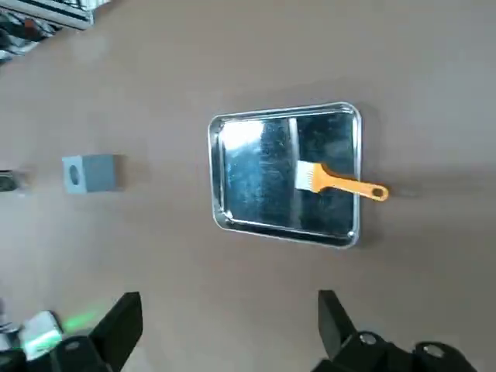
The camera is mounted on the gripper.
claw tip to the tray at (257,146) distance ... 14.6 in
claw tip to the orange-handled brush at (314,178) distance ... 12.5 in
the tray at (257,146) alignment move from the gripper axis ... right by 0.9 in and up by 3.2 in
